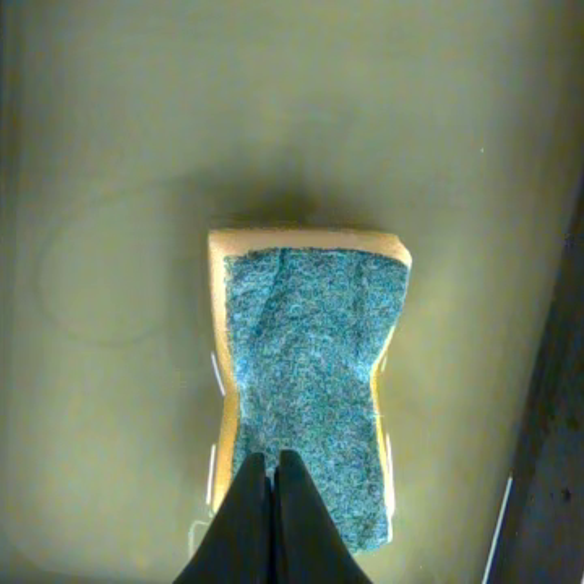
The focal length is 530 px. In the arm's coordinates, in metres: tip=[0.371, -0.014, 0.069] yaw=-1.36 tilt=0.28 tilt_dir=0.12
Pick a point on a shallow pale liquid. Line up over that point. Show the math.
Shallow pale liquid: at (390, 115)
Spot straight below the gripper: (270, 384)
Error right in the picture ~ 0.035 m
Error up in the picture ~ 0.074 m
Picture right, in the arm's axes = (cos(yaw), sin(yaw)) = (cos(-1.36), sin(-1.36)) = (0.209, -0.978)
Picture up, in the arm's axes = (-sin(yaw), cos(yaw)) = (0.978, 0.209)
Move = error right * picture right + error up * picture up = 0.035 * (0.209, -0.978) + 0.074 * (0.978, 0.209) = (0.080, -0.019) m
Target = tip + move = (0.371, -0.014) + (0.080, -0.019) = (0.451, -0.033) m
Distance to move = sqrt(0.080**2 + (-0.019)**2) = 0.082 m
Lined up before the move (within 0.02 m)? 0.082 >= 0.02, so no
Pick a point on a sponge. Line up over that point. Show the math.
Sponge: at (305, 284)
Spot straight below the gripper: (270, 384)
Error right in the picture ~ 0.009 m
Error up in the picture ~ 0.028 m
Picture right, in the arm's axes = (cos(yaw), sin(yaw)) = (cos(-1.36), sin(-1.36)) = (0.209, -0.978)
Picture up, in the arm's axes = (-sin(yaw), cos(yaw)) = (0.978, 0.209)
Move = error right * picture right + error up * picture up = 0.009 * (0.209, -0.978) + 0.028 * (0.978, 0.209) = (0.029, -0.003) m
Target = tip + move = (0.371, -0.014) + (0.029, -0.003) = (0.400, -0.017) m
Distance to move = sqrt(0.029**2 + (-0.003)**2) = 0.029 m
Lined up before the move (within 0.02 m)? 0.029 >= 0.02, so no
